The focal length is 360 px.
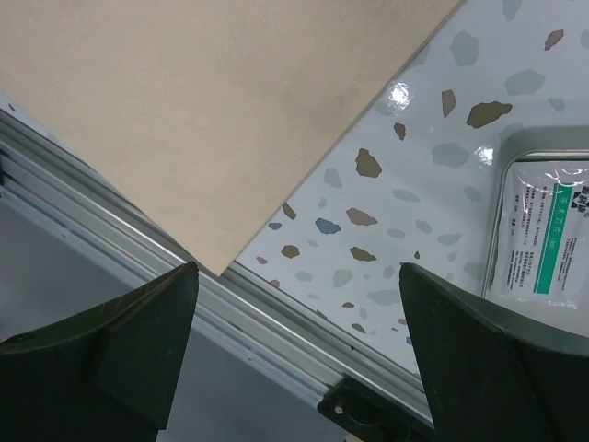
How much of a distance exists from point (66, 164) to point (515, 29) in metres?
0.361

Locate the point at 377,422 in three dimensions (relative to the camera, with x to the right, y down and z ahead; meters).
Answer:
(0.073, 0.188, 0.345)

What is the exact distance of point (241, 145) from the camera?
0.244 meters

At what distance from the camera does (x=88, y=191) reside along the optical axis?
0.345m

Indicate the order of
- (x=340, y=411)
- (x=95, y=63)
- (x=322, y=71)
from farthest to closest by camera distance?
(x=340, y=411) → (x=95, y=63) → (x=322, y=71)

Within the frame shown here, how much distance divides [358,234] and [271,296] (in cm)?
11.4

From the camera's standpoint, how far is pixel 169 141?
265 millimetres

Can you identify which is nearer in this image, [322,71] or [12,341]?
[12,341]

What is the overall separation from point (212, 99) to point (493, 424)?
0.223 metres

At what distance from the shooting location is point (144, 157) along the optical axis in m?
0.284

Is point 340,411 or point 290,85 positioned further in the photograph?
point 340,411

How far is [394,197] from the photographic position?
225mm

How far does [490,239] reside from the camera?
0.215m

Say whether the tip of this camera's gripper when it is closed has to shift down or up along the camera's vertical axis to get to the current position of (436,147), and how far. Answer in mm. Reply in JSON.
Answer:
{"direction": "up", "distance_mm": 61}

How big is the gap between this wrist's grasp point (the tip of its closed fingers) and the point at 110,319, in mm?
77

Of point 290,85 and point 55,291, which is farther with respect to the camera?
point 55,291

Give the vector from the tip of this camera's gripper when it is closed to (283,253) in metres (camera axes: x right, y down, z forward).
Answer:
(-0.013, 0.003, 0.138)

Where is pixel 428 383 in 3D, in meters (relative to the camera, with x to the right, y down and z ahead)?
(0.041, 0.051, 0.117)

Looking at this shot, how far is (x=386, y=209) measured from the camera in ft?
0.761

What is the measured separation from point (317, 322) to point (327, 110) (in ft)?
0.615

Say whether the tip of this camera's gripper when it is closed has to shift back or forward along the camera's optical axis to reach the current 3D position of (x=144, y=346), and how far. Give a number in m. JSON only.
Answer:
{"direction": "back", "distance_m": 0.052}

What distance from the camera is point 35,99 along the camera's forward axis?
0.974 feet

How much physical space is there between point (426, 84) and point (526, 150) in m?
0.061

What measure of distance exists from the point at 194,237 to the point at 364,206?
155 millimetres

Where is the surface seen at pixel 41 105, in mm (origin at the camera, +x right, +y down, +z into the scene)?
(-216, -101, 297)

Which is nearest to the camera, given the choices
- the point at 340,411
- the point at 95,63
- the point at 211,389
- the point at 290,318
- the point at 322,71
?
the point at 322,71

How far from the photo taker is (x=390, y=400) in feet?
1.099
